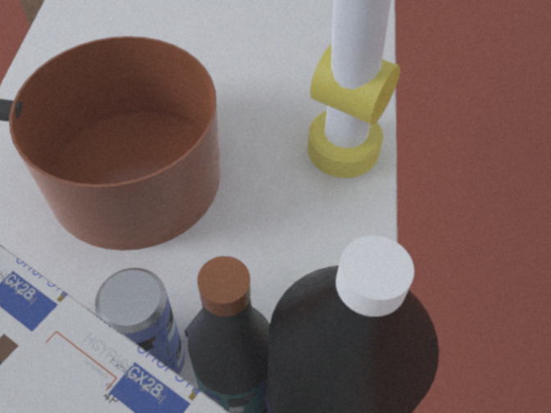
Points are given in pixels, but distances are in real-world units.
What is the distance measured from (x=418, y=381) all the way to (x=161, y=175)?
1.019ft

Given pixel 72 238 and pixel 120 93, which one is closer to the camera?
pixel 72 238

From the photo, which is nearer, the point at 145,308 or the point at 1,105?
the point at 145,308

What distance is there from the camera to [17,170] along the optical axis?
66.0cm

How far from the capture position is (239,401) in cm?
42.3

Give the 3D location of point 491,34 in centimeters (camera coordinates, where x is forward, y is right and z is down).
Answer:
(205.0, 73.3, -58.7)

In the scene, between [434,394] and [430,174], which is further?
[430,174]

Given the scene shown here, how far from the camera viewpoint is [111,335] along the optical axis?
0.251m

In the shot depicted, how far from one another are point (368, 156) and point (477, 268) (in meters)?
1.009

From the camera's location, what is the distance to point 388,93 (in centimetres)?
59.2

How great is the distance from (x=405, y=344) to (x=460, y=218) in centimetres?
141.9

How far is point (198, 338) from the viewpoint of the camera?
381mm

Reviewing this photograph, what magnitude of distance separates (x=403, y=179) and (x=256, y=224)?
1.138m

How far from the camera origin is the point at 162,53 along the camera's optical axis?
62.7 cm

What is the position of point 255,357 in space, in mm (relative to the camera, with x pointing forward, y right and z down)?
(384, -13, 98)

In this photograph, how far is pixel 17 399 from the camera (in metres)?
0.234

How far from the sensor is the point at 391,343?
26.4 cm
